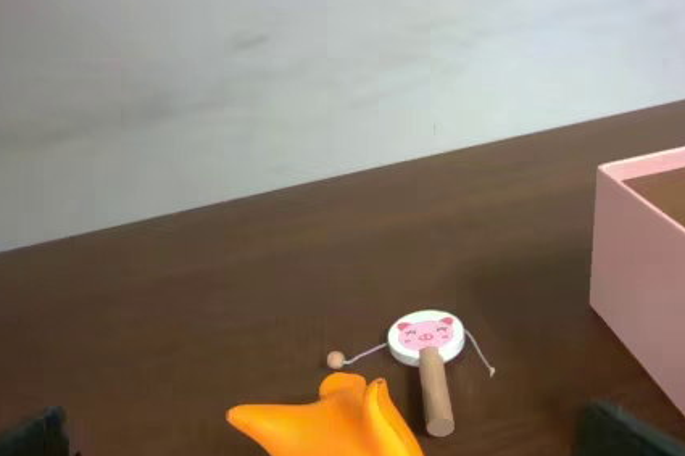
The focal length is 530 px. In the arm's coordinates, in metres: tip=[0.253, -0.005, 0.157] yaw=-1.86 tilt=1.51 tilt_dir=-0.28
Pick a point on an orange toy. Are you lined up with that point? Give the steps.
Orange toy: at (339, 443)
Going straight down, the gripper lands: below the image
Gap right in the image ≈ -0.016 m
Gap up in the image ≈ 0.087 m
Image right, in the arm's axes = (cos(yaw), sin(yaw)) = (cos(-1.86), sin(-1.86)) = (-0.285, -0.958)
Image up, in the arm's axes = (-sin(yaw), cos(yaw)) = (0.958, -0.285)
Move = gap right × image right + gap up × image up = -0.016 × (-0.285, -0.958) + 0.087 × (0.958, -0.285) = (0.088, -0.009) m
New position = tip + move = (0.253, -0.005) + (0.088, -0.009) = (0.341, -0.014) m
Distance to move = √(0.088² + (-0.009)²) = 0.088 m
Lined up (within 0.02 m)? 0.088 ≥ 0.02, so no
